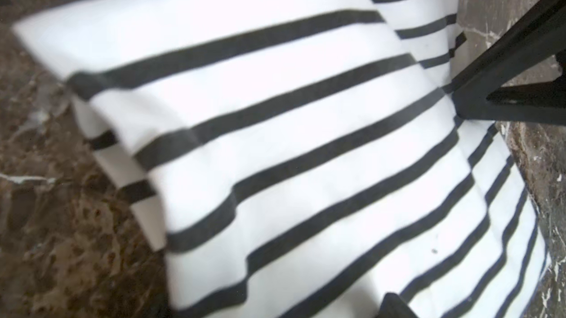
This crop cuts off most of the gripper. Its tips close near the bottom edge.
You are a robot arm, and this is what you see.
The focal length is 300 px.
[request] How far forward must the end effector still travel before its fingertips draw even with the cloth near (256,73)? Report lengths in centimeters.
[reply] Roughly 2.4 centimeters ahead of the tips.
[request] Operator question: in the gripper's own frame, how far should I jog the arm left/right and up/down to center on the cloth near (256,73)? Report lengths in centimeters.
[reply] It's 0.4 centimeters left and 6.4 centimeters up in the gripper's frame.
